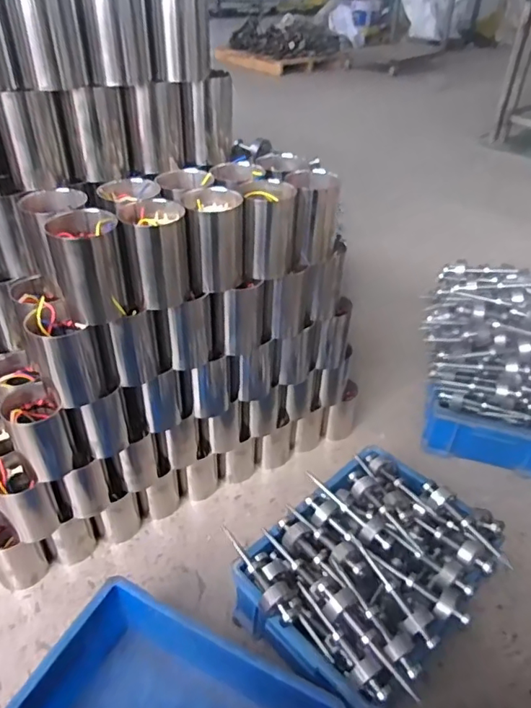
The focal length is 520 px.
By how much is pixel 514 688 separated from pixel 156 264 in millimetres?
889

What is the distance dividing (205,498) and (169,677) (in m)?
0.36

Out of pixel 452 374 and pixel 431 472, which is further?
pixel 431 472

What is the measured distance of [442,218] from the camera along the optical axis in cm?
234.9

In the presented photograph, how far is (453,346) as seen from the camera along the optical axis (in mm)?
1132

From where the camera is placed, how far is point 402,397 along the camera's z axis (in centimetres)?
131.1

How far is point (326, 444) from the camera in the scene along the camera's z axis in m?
1.28

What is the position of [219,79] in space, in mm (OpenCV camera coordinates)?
(-72, -429, 811)

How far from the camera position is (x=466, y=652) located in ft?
2.81

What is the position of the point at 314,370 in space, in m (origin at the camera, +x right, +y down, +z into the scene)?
(0.106, 0.036, 1.122)

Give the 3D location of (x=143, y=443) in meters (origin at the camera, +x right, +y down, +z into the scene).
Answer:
(-0.225, 0.165, 0.947)

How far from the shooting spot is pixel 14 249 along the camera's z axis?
31.69 inches

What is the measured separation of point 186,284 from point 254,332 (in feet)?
0.58

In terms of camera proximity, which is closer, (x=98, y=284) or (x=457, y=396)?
(x=98, y=284)

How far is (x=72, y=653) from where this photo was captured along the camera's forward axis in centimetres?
75.6

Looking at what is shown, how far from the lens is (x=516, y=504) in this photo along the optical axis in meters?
1.21

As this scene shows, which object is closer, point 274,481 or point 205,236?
point 205,236

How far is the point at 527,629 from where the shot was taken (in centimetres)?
92.2

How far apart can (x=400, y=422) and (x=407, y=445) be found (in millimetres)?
57

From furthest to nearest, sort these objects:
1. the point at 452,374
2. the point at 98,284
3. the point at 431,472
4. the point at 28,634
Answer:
1. the point at 431,472
2. the point at 452,374
3. the point at 28,634
4. the point at 98,284

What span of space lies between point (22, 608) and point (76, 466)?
0.975 feet

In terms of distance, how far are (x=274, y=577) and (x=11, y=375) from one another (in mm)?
549

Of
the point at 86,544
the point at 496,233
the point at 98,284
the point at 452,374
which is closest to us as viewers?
the point at 98,284
